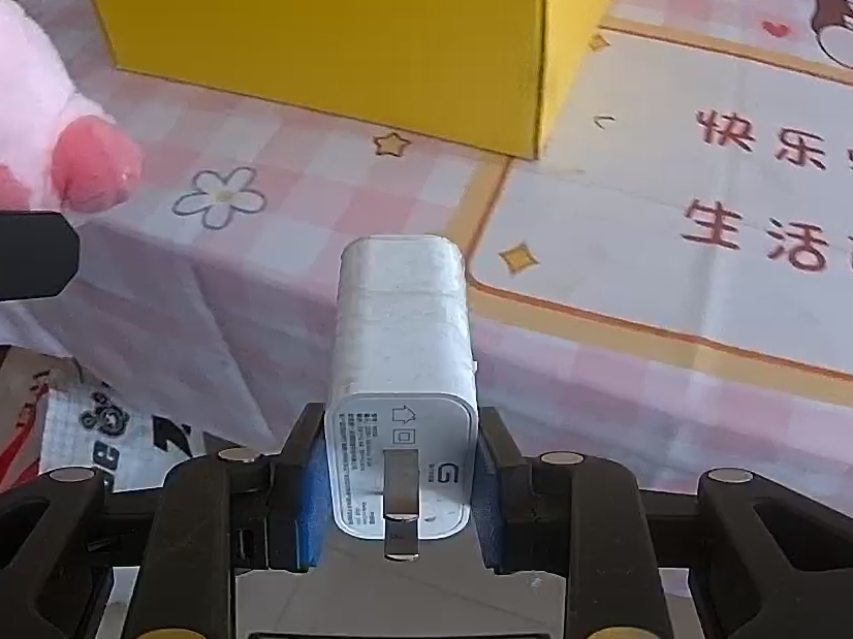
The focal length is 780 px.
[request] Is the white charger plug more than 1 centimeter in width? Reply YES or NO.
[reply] YES
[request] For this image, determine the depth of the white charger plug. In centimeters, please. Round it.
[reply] 12 centimeters
